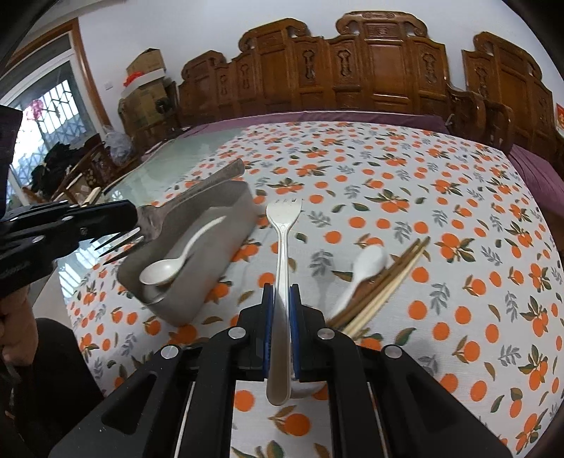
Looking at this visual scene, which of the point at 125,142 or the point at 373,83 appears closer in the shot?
the point at 373,83

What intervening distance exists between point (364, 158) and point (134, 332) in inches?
18.87

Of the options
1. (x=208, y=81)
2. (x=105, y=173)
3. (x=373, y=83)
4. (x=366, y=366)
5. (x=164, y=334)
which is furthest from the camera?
(x=208, y=81)

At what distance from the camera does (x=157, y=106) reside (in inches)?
54.70

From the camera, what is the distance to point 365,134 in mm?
471

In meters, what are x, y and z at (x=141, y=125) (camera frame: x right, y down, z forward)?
(-1.301, -1.046, 1.522)

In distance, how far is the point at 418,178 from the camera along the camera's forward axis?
1.017 ft

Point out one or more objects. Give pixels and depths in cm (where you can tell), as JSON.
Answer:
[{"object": "held fork", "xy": [282, 247]}, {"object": "tablecloth", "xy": [405, 197], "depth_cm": 28.3}, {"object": "white spoon", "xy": [166, 270], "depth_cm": 25.9}, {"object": "tray", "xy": [212, 253], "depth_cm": 23.6}]

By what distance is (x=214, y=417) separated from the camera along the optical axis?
0.041 metres

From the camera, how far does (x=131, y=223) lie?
0.117 meters

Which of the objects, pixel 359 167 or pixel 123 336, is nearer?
pixel 123 336

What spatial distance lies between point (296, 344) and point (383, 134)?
54.5 cm

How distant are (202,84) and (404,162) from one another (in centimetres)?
178.6

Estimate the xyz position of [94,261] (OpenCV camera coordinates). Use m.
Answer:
(-0.425, 0.054, 0.358)

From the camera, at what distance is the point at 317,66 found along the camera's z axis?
3.189 ft

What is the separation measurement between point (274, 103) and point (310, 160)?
1.096m

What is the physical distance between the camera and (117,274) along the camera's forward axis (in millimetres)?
222

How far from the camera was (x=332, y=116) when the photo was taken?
3.168 feet
